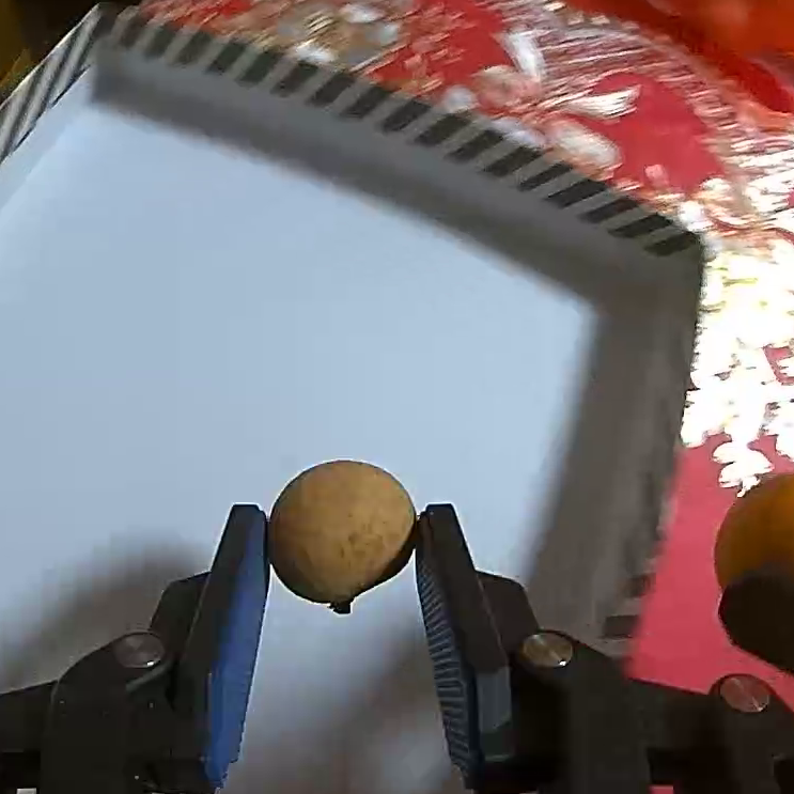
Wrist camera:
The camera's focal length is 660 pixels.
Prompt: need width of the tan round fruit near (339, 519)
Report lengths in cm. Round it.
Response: 3 centimetres

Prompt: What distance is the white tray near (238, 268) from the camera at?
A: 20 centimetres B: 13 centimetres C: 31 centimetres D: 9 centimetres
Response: A

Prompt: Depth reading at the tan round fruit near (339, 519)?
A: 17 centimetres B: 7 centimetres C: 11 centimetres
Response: C

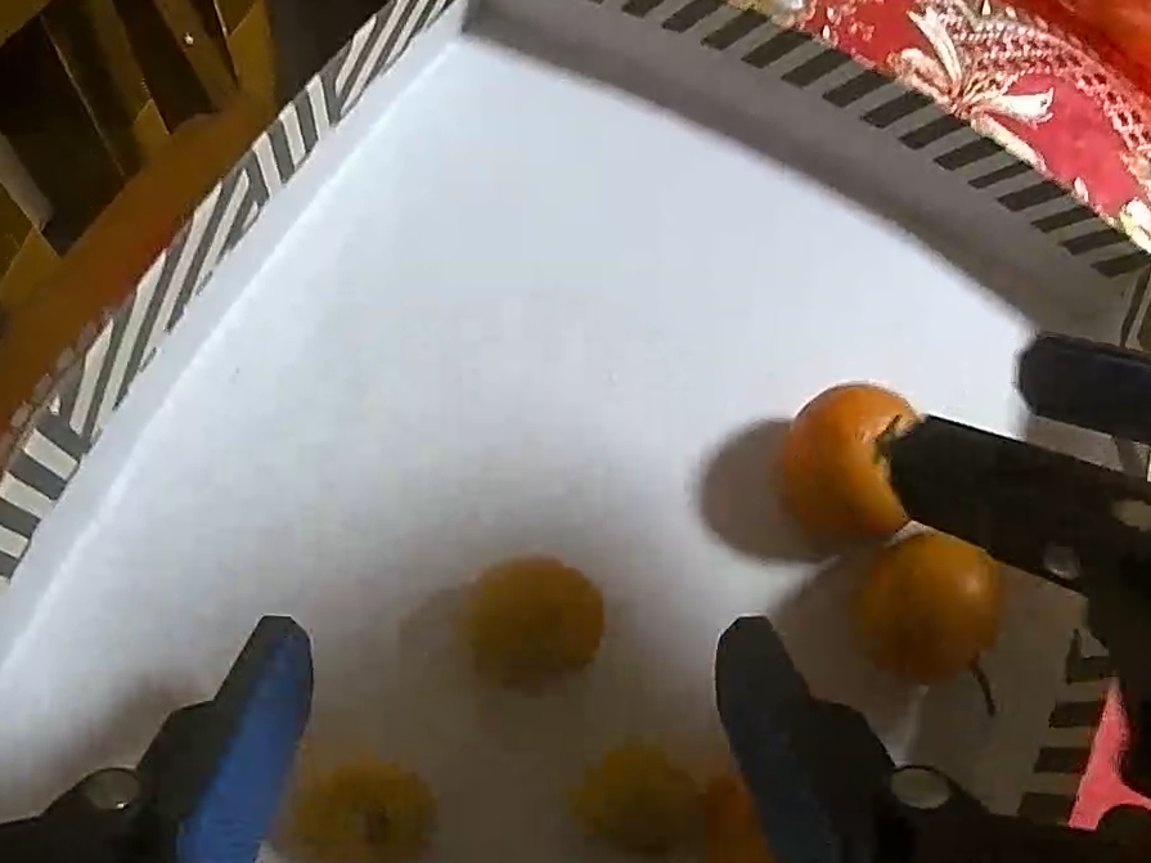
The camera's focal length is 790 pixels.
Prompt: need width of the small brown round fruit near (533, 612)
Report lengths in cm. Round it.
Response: 3 centimetres

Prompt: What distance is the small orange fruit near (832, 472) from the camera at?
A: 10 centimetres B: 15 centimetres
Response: B

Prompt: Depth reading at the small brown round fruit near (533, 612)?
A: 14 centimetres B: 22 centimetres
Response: A

